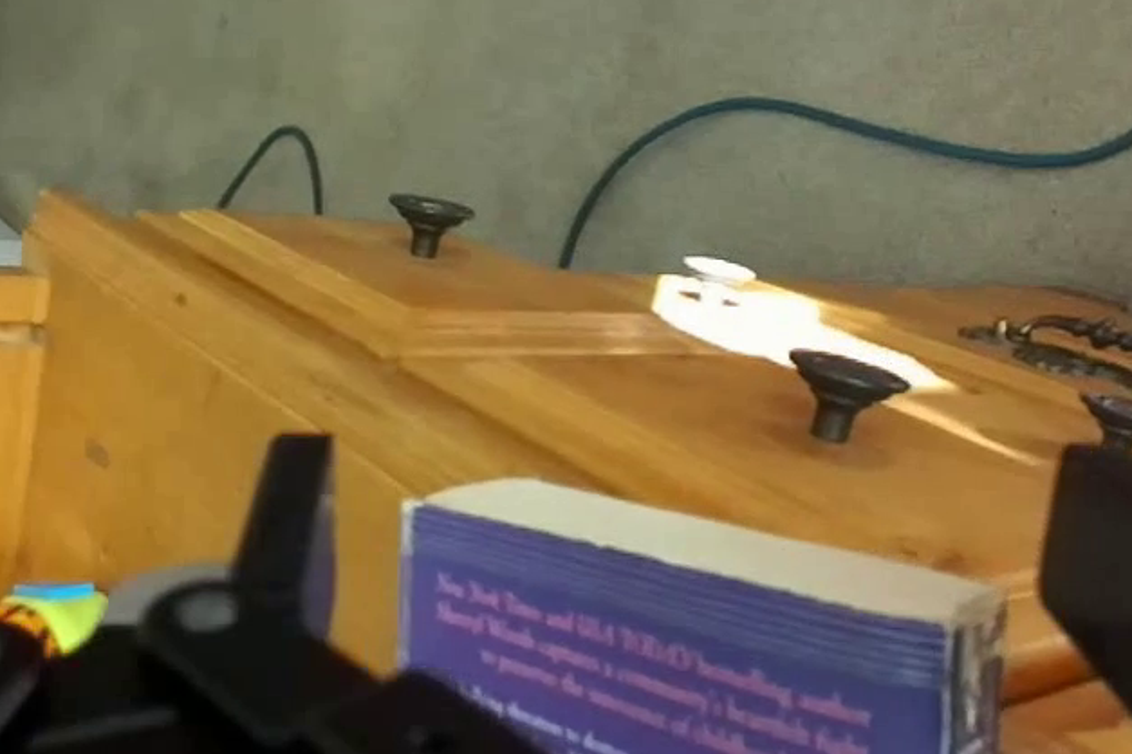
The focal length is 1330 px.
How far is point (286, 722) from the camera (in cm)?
9.4
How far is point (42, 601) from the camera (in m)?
0.394
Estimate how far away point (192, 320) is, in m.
0.389
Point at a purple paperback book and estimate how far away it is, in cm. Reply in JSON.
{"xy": [661, 662], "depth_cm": 19.3}
